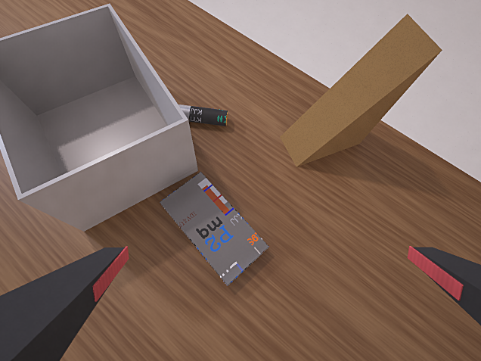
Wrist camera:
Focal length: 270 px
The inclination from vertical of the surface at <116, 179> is 0 deg.
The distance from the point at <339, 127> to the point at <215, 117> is 134 mm.
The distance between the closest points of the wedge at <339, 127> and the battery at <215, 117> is 65 mm.
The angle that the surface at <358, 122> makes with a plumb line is 0 deg.
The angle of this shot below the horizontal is 66 deg.
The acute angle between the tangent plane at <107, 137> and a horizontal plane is 0 deg.
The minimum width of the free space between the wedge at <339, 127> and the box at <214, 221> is 89 mm.
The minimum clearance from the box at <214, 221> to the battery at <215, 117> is 65 mm.
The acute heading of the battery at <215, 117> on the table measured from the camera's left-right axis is 6 deg.
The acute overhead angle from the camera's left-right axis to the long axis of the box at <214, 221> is 48 deg.
